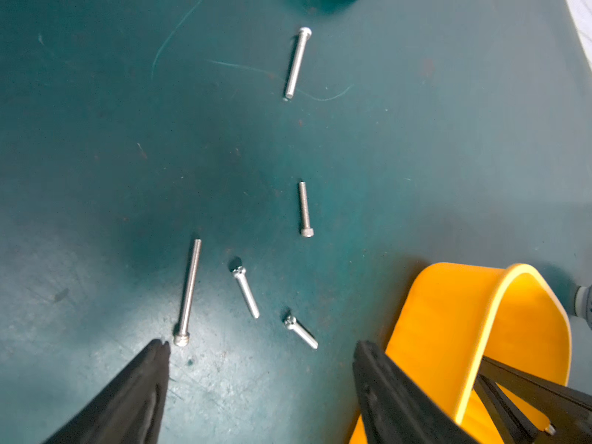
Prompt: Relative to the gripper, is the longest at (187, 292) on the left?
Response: yes

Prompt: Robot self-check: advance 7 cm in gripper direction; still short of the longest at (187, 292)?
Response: no

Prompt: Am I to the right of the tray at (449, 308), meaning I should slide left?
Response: no

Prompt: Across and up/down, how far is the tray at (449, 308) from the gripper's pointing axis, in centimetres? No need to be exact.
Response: right by 14, down by 5

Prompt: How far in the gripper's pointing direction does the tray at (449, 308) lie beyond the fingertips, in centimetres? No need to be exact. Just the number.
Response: 7

